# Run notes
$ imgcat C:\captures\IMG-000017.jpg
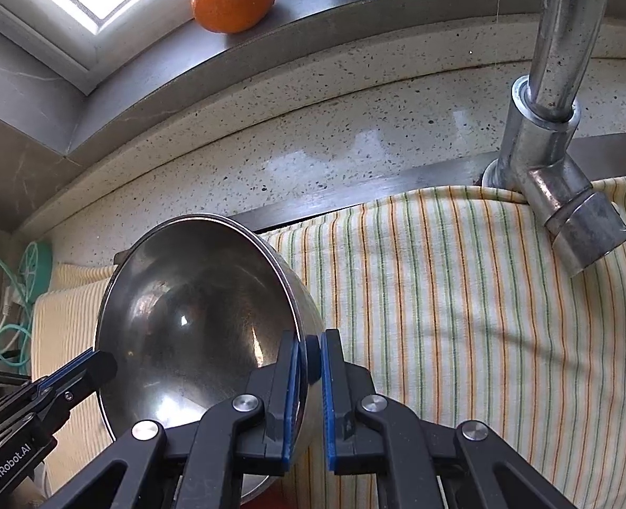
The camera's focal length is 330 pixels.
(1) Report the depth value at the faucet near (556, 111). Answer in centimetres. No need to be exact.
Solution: 10 centimeters
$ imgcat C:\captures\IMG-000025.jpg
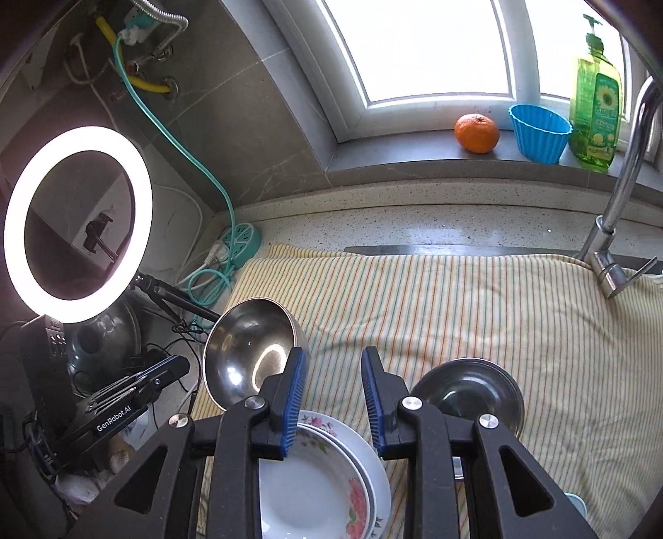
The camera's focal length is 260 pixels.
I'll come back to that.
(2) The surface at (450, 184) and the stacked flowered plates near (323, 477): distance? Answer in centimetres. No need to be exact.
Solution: 45 centimeters
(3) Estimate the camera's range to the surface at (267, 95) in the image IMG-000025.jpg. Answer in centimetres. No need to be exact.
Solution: 31 centimeters
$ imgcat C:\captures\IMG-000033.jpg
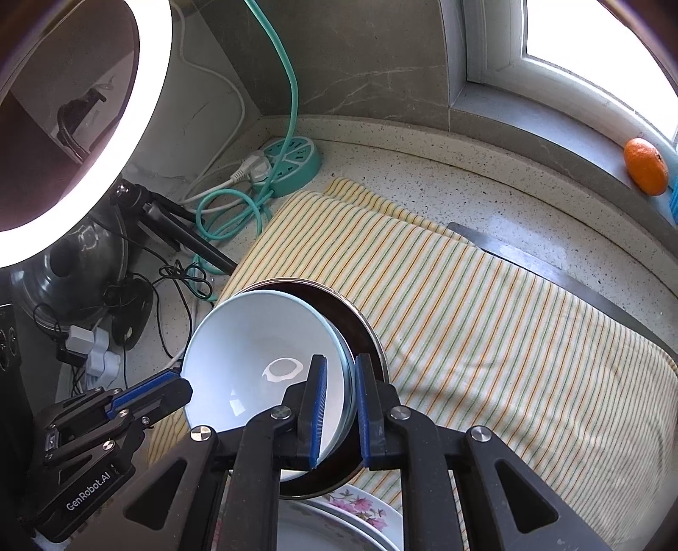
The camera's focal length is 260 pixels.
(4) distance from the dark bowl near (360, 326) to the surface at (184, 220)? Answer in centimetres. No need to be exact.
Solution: 37 centimeters
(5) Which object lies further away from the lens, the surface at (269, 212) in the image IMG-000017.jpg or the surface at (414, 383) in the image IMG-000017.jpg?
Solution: the surface at (269, 212) in the image IMG-000017.jpg
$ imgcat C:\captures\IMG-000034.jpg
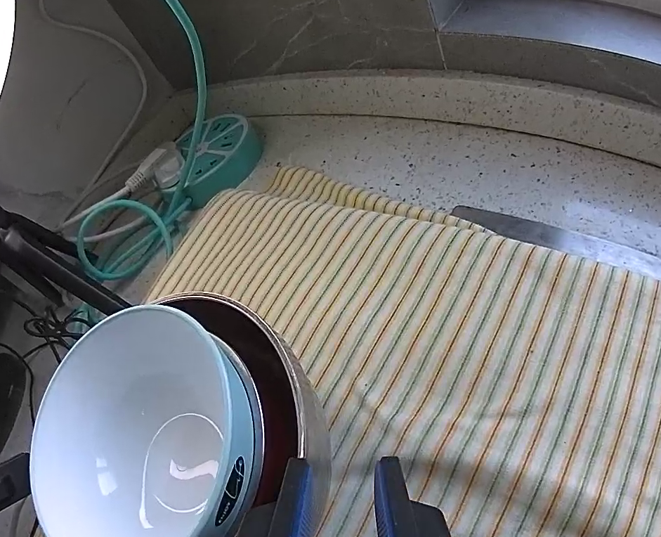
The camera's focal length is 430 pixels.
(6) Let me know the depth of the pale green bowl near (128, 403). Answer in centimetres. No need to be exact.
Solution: 17 centimeters
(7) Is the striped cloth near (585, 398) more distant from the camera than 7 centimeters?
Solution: yep
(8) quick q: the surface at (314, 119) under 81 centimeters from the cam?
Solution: yep
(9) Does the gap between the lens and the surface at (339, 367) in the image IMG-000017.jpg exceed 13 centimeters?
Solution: nope
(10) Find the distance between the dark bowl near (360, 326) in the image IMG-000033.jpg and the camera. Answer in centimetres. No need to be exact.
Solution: 14 centimeters
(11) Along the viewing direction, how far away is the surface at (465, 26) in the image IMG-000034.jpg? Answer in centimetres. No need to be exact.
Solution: 30 centimeters
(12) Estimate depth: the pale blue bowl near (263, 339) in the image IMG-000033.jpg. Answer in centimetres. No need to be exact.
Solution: 16 centimeters
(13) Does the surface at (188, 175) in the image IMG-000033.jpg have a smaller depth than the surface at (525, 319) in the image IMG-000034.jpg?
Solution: nope
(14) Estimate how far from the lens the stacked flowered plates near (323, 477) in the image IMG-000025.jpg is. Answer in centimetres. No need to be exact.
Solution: 22 centimeters
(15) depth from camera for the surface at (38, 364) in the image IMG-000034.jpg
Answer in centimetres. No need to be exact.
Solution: 39 centimeters
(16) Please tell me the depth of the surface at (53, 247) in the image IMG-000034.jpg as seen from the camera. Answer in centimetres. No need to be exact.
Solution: 37 centimeters
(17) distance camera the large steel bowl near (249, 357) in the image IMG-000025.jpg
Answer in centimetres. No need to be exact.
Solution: 32 centimeters
